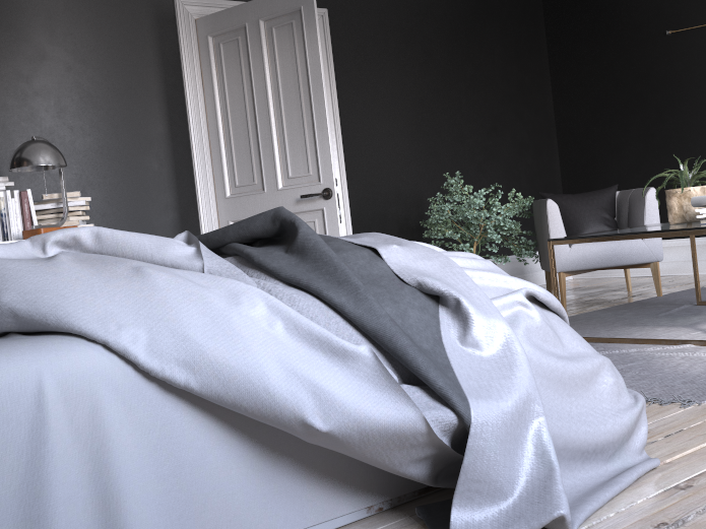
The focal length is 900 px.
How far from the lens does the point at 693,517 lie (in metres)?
2.09

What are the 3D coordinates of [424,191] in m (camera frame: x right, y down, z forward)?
(0.62, -0.64, 7.86)

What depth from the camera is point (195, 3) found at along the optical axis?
6439 mm

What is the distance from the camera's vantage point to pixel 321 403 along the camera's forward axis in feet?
6.50

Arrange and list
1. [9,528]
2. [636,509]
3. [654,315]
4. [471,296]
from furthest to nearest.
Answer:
1. [654,315]
2. [471,296]
3. [636,509]
4. [9,528]

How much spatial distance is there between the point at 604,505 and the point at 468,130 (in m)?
6.32

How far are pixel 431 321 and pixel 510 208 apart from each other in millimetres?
4876

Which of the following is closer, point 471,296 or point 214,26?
point 471,296

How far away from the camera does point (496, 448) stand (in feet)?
6.80

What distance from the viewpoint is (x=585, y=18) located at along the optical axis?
28.4 feet

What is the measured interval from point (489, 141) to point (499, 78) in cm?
64

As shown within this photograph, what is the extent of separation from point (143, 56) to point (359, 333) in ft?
15.1

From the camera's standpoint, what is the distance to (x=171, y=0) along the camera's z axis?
6340 millimetres

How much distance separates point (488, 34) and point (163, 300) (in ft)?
23.2

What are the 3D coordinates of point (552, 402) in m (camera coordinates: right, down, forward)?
(0.51, 0.35, 2.33)

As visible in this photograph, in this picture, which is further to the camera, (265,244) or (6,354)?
(265,244)

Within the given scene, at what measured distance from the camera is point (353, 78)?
24.3 ft

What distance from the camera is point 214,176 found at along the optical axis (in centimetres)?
649

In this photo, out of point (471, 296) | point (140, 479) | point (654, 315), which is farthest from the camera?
point (654, 315)

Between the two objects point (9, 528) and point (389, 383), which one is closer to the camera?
point (9, 528)

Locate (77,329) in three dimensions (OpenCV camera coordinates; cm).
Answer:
(-57, 14, 186)

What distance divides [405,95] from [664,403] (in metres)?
4.99

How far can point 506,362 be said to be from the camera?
7.28 ft
